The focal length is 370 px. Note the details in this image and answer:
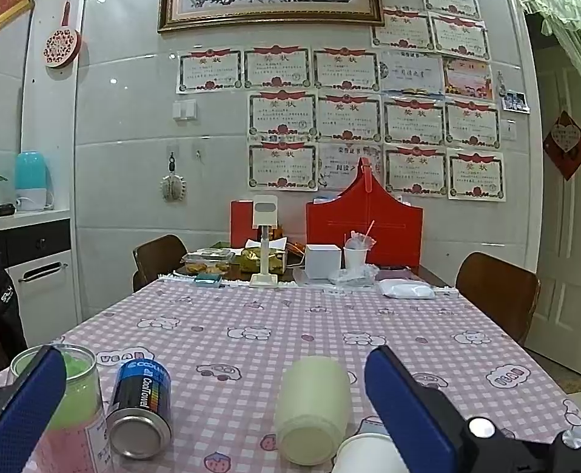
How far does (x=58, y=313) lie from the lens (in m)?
1.435

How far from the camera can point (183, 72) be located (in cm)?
144.8

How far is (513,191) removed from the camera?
1.426 meters

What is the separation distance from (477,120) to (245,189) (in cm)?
103.8

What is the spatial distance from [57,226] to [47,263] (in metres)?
0.185

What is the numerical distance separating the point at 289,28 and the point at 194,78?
0.455 m

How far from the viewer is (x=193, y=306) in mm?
785

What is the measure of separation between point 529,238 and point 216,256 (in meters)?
1.362

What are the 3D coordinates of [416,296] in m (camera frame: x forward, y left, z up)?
(0.902, -0.321, -0.145)

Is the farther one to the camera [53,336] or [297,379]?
[53,336]

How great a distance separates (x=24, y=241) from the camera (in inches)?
48.15

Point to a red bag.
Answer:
(363,224)

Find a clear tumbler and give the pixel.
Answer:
(79, 445)

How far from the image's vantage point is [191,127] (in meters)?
1.477

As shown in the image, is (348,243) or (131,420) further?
(348,243)

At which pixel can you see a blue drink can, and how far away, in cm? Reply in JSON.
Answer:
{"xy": [142, 409], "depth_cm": 29.3}

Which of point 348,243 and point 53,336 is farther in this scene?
point 53,336

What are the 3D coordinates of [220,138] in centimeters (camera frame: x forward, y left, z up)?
(147.7, 27.7, 40.2)

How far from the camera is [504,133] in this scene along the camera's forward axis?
1397mm

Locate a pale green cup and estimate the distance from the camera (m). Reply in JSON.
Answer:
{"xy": [312, 412], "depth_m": 0.314}

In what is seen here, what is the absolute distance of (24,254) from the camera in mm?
1221
